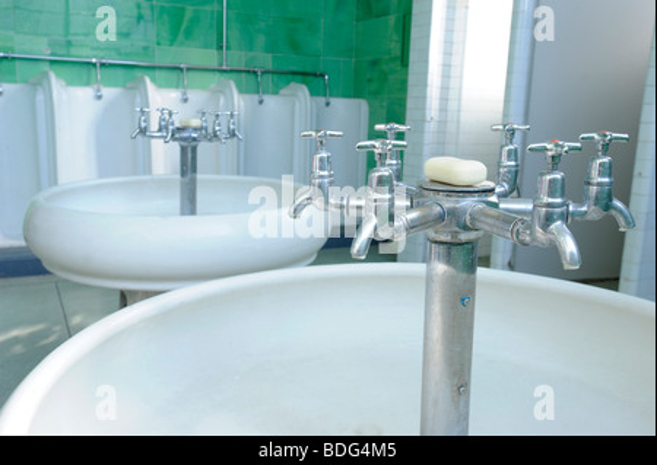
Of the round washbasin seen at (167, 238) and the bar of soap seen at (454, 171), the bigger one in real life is the round washbasin.
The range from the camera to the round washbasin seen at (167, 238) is 9 ft.
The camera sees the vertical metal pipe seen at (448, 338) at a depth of 5 ft.
